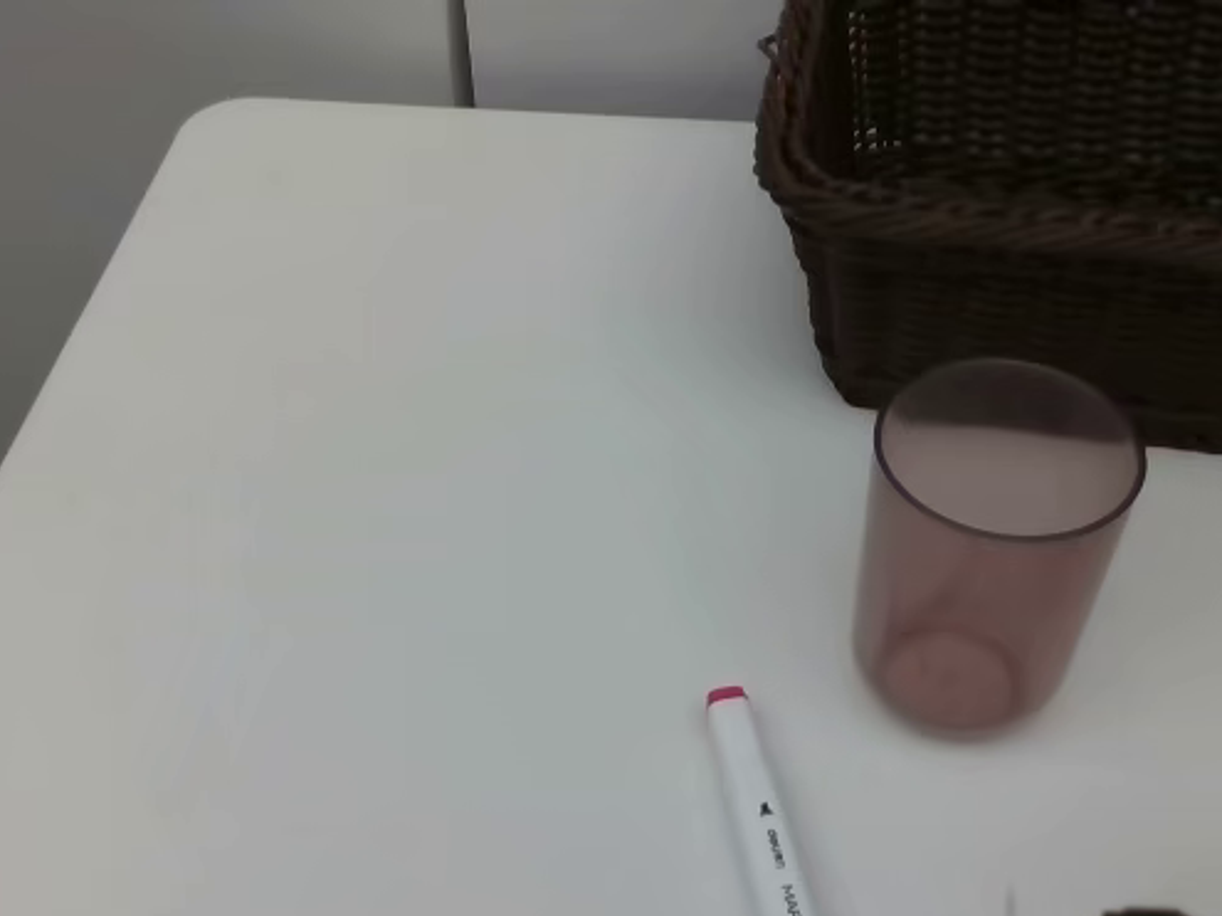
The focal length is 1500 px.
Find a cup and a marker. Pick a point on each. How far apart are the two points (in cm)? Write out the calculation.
Cup: pixel (998, 544), depth ~ 34.0 cm
Marker: pixel (793, 914), depth ~ 36.1 cm
Gap in the image plane ~ 9.8 cm
Depth gap = 36.1 - 34.0 = 2.1 cm
Total distance = sqrt(gap in the image plane**2 + depth gap**2) = sqrt(9.8**2 + 2.1**2) = 10.0 cm
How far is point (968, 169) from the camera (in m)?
0.58
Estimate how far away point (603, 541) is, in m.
0.46
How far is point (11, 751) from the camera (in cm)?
41.1
